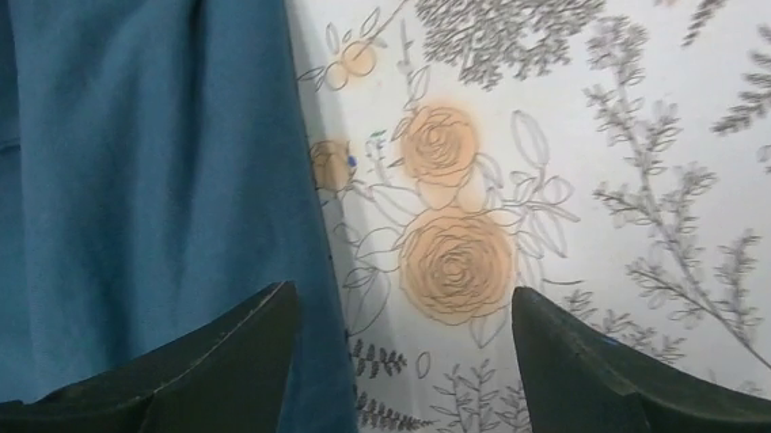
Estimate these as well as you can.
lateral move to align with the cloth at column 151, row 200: left: 0.078 meters
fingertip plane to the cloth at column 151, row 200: 0.031 meters
